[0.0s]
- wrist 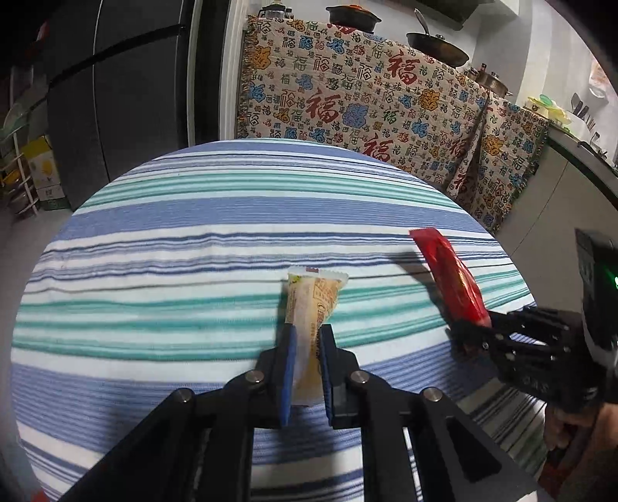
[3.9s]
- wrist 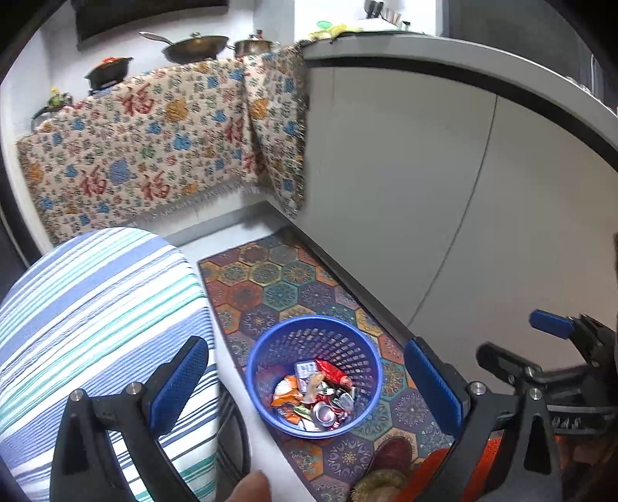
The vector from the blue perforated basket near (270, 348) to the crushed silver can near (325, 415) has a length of 22.2 cm.
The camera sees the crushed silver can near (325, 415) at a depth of 49.0 cm.
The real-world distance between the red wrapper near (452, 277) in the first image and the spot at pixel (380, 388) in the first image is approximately 17.1 cm.
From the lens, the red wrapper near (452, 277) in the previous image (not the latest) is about 19.5 cm away.
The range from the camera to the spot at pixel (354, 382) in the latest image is 52.3 cm.
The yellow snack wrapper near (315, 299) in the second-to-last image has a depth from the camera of 13.0 cm.
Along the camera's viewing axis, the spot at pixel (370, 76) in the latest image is 38.4 cm out.
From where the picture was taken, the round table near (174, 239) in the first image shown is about 19.4 cm away.
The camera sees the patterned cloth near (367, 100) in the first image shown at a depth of 66.0 cm.
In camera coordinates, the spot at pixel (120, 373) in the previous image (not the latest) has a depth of 10.8 cm.
